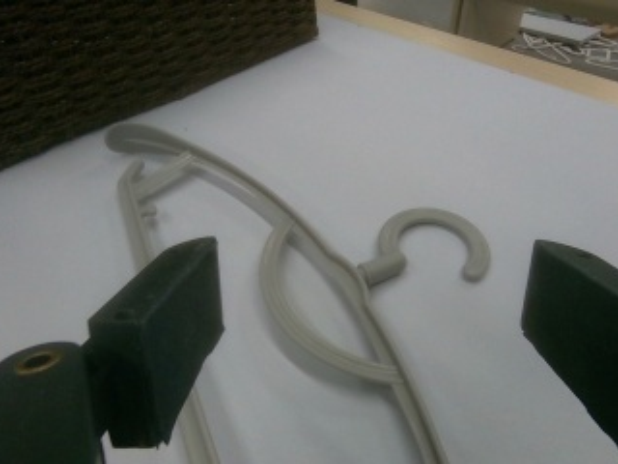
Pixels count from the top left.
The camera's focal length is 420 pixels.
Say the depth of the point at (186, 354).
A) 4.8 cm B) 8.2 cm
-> B) 8.2 cm
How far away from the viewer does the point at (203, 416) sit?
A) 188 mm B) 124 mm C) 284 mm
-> A) 188 mm
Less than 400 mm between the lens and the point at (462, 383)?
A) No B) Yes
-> B) Yes
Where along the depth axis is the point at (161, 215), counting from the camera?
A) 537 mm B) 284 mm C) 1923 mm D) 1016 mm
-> B) 284 mm
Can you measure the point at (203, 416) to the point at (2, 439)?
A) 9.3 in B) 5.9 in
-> B) 5.9 in
